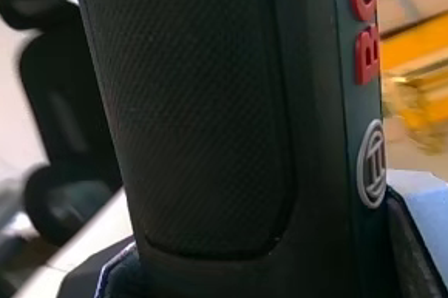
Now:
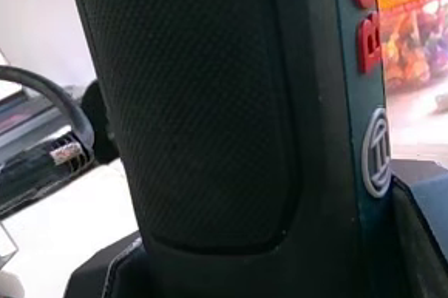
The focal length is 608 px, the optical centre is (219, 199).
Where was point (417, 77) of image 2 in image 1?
hidden
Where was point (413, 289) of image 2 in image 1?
on the gripper
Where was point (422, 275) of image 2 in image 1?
on the gripper
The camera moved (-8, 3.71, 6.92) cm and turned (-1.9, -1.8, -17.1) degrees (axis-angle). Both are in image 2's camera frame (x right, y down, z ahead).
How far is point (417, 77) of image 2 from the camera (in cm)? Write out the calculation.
In image 1: hidden, so can't triangulate
Estimated depth ~ 53.5 cm
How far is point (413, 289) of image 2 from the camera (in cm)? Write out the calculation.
In image 1: it moves with the camera, so can't triangulate
Estimated depth ~ 8.0 cm
